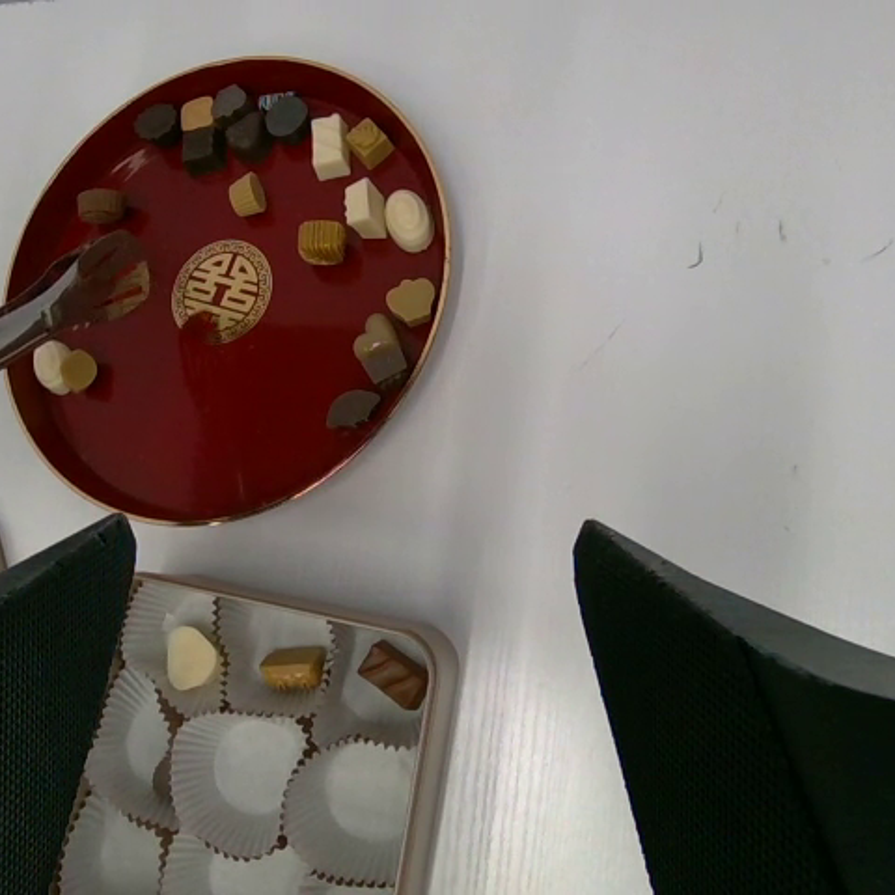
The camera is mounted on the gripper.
Operator: If I'm looking through this camera, how far away is the gold emblem? Reply in plain English.
Robot: Roughly 46.2 cm from the viewpoint.
Operator: Suppose you drive the end effector forward by 40 cm. Would you still come up short of the red plate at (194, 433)?
Robot: Nope
Operator: how far is the red plate off the gripper centerline, left or right? Reply in plain English.
Robot: 10.2 cm to the left.
Operator: what's the side-to-side gap from the fingers to the gold emblem
Reply in plain English.
Robot: It comes to 8.8 cm to the left.
